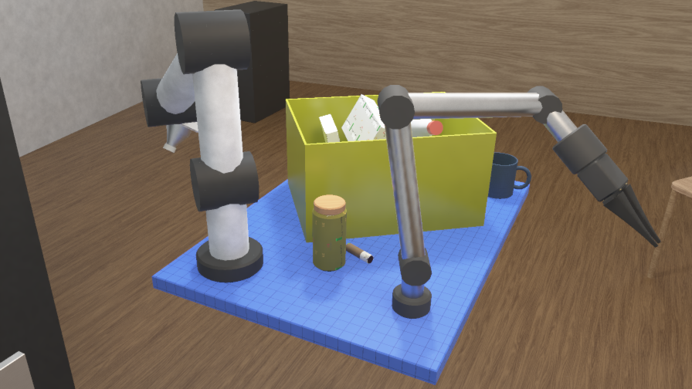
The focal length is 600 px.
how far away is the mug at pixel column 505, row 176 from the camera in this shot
approximately 142.6 cm
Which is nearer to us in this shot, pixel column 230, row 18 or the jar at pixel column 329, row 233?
pixel column 230, row 18
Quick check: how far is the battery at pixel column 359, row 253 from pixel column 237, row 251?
approximately 24.1 cm
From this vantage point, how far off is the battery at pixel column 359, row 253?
approximately 118.6 cm
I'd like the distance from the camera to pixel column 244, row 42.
approximately 95.8 cm
